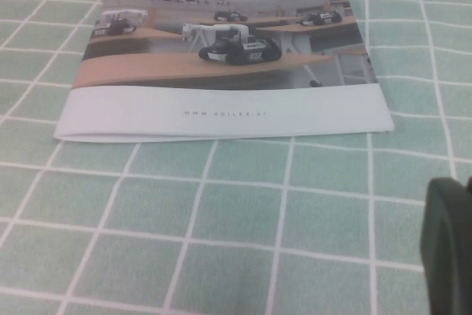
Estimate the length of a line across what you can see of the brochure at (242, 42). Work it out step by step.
Physical span ≈ 21.1 cm
Endpoints: (89, 42), (363, 42)
Span in pixels = 363 − 89 = 274 px
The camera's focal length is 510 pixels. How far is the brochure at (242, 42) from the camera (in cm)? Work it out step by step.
Depth = focal length × physical span / span in pixels = 510 × 21.1 / 274 = 39.3 cm
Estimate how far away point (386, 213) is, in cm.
27.5
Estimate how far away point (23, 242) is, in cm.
26.8
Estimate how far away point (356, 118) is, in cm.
33.1
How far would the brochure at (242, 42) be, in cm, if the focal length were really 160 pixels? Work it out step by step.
Depth = focal length × physical span / span in pixels = 160 × 21.1 / 274 = 12.3 cm
